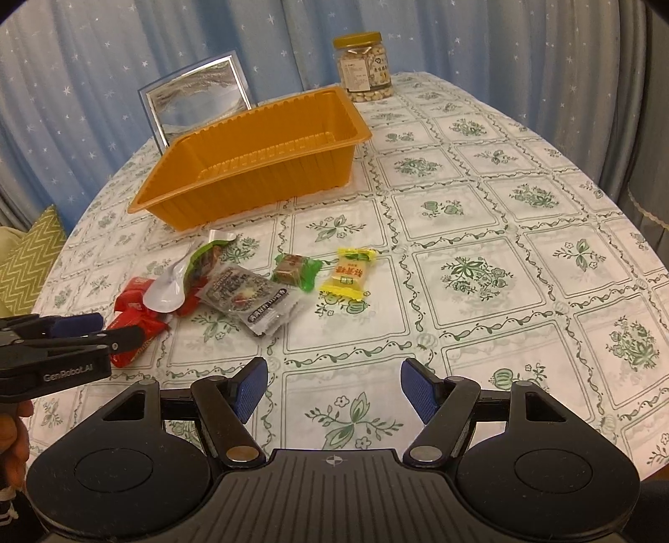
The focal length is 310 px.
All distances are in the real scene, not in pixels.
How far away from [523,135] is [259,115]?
0.379m

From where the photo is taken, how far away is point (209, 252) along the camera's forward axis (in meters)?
0.264

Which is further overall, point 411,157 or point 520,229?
point 411,157

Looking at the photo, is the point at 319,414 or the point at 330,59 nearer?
the point at 319,414

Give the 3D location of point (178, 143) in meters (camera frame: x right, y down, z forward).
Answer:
(-0.238, -0.223, 0.398)

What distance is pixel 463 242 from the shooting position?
23.4cm

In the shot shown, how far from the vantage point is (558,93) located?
0.724m

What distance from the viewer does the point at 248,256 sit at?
0.278 meters

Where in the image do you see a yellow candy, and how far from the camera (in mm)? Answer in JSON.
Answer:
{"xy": [349, 272], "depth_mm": 228}

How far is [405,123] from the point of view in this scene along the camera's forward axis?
1.301 ft

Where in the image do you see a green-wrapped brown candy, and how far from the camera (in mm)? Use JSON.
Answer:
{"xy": [297, 270], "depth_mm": 232}

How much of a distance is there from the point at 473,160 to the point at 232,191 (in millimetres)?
269

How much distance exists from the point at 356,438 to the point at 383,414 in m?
0.020

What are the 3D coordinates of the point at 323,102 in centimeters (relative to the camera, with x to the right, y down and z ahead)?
(-1.6, -26.8, 39.0)

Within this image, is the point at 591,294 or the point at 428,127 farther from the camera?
the point at 428,127

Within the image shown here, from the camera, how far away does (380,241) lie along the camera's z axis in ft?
0.834

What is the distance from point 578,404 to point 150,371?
0.301 m

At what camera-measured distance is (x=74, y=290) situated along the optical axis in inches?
12.61

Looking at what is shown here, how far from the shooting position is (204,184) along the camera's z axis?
269 millimetres

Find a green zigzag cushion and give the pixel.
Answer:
[29,259]
